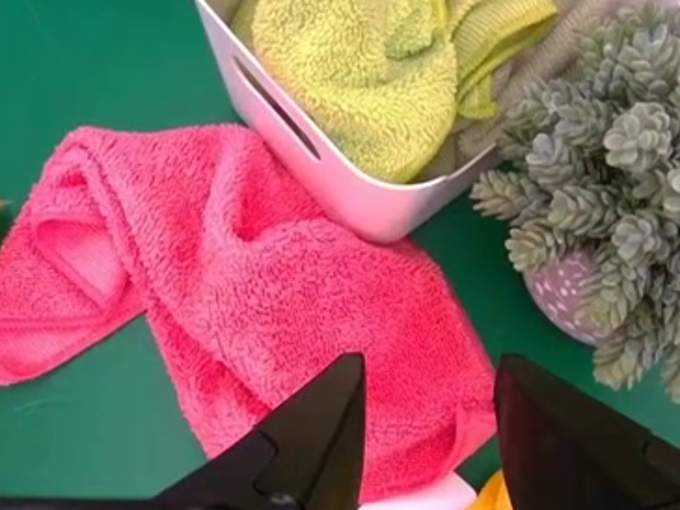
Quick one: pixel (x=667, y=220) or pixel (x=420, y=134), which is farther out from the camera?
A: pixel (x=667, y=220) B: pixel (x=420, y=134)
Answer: B: pixel (x=420, y=134)
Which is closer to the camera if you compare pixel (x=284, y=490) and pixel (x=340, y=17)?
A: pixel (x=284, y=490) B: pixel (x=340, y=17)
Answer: A: pixel (x=284, y=490)
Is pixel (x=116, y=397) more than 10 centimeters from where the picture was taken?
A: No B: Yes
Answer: B: Yes
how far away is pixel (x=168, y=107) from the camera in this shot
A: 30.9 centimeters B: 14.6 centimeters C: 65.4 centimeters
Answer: A: 30.9 centimeters
